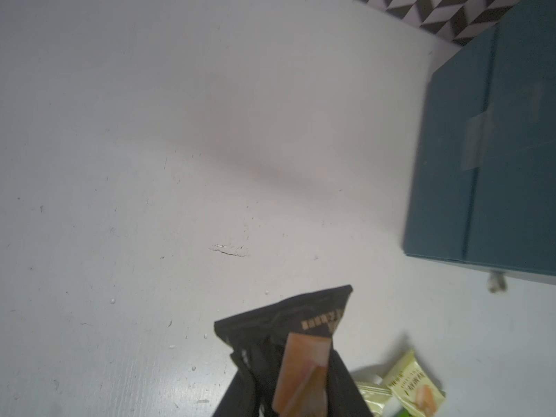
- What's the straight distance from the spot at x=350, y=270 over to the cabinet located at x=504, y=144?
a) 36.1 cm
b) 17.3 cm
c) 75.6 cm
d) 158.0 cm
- b
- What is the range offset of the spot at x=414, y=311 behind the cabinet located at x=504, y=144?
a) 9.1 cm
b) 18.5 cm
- a
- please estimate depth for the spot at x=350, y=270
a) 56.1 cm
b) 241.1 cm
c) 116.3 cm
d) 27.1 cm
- d
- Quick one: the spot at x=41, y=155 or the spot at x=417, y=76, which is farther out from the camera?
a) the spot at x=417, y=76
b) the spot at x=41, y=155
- a
